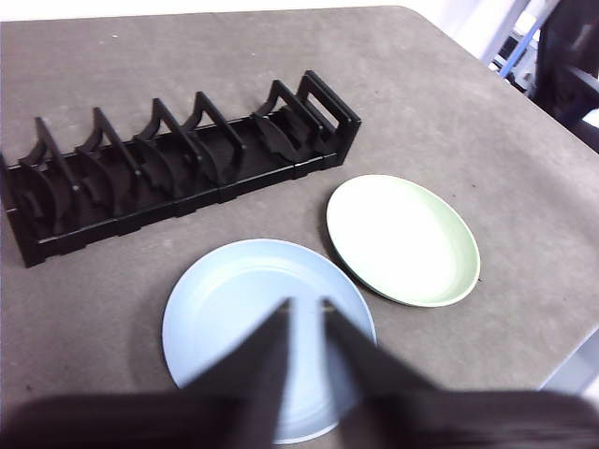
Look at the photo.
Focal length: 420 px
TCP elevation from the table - 26.6 centimetres
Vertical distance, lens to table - 38.1 centimetres
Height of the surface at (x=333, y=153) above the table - 2.3 centimetres
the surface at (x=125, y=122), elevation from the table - 0.0 centimetres
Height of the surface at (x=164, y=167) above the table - 2.6 centimetres
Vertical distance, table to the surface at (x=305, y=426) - 1.5 centimetres
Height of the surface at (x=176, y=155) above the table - 1.9 centimetres
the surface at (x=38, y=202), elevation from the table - 1.9 centimetres
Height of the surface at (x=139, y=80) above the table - 0.0 centimetres
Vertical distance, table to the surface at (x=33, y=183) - 2.5 centimetres
